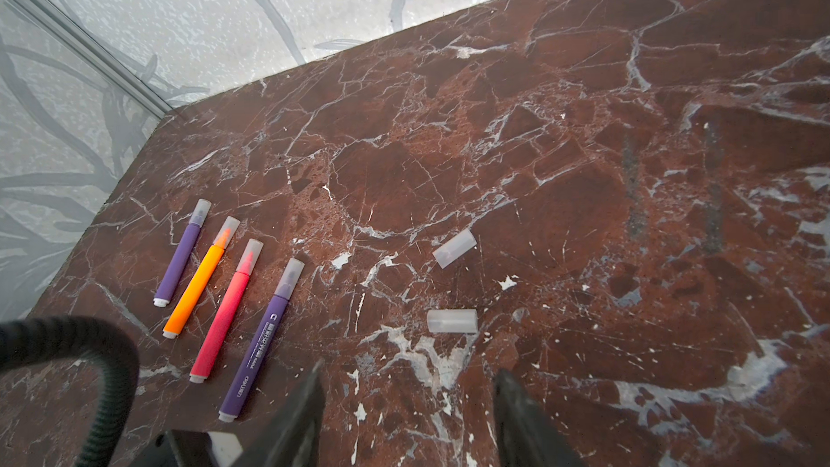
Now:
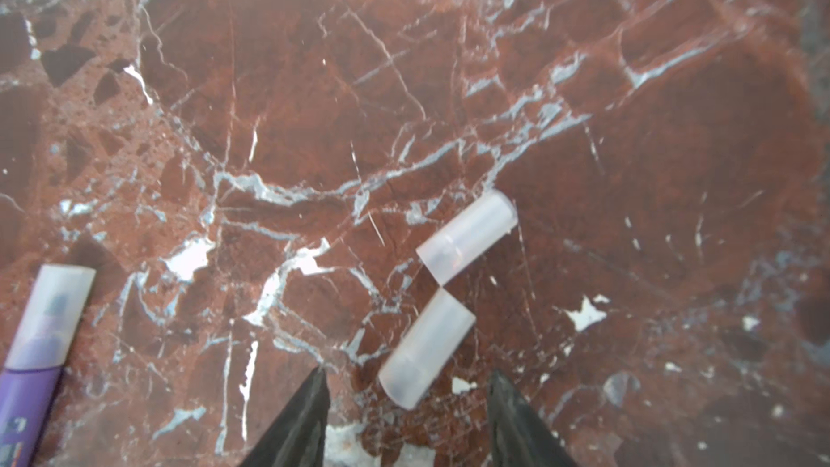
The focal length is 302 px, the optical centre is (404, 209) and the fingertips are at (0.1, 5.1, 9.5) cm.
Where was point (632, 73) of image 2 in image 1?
[538, 180]
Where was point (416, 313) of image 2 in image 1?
[431, 281]
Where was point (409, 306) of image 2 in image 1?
[429, 279]
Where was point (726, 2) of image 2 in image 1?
[586, 147]
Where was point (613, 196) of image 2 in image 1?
[524, 232]
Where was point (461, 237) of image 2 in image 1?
[450, 246]
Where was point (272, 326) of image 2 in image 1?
[371, 287]
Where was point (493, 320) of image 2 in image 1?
[465, 285]
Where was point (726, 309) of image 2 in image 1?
[573, 281]
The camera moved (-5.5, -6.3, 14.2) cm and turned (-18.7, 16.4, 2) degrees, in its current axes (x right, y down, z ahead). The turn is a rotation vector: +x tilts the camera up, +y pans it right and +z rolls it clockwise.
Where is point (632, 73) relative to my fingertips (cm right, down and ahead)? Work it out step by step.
Match in image 1: (538, 180)
Lens distortion: small
With the camera's turn undone = (538, 180) rotated by (18.7, -16.4, -2) degrees = (448, 76)
Shift in x = 448 - 632 = -184 px
Pixels from centre = 448 - 404 = 44 px
Depth = (focal length * move right - pixels from centre * move ahead) / shift = (302 * (-5.5) - 44 * 14.2) / (-184) = (-1661 - 624.8) / (-184) = -2285.8 / (-184) = 12.4 cm
Right of the camera: about 9.4 cm
Down from the camera: about -5.2 cm
Offset = (right, down, depth) - fingertips = (9.4, -5.2, 12.4) - (0.1, 5.1, 9.5) = (9.3, -10.3, 2.9) cm
Would closing now pinch that exact spot? no
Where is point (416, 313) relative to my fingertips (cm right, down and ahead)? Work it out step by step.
Match in image 1: (431, 281)
Lens distortion: small
With the camera's turn undone = (431, 281) rotated by (18.7, -16.4, -2) degrees = (344, 181)
Shift in y = 181 - 313 = -132 px
Pixels from centre = 181 - 209 = -28 px
Depth = (focal length * move down - pixels from centre * move ahead) / shift = (302 * (-6.3) - (-28) * 14.2) / (-132) = (-1902.6 - (-397.6)) / (-132) = -1505 / (-132) = 11.4 cm
Right of the camera: about 0.4 cm
Down from the camera: about 3.7 cm
Offset = (right, down, depth) - fingertips = (0.4, 3.7, 11.4) - (0.1, 5.1, 9.5) = (0.3, -1.4, 1.9) cm
Would closing now pinch that exact spot? no
